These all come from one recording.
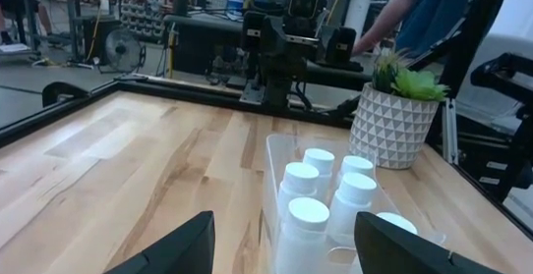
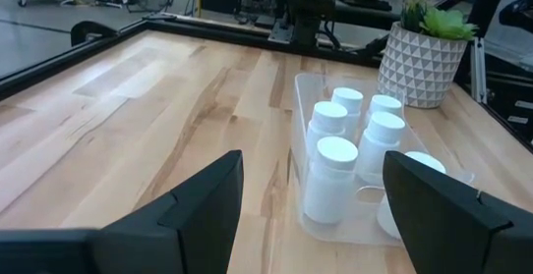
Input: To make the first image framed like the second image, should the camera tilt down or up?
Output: down
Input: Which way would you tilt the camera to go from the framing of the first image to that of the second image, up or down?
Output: down
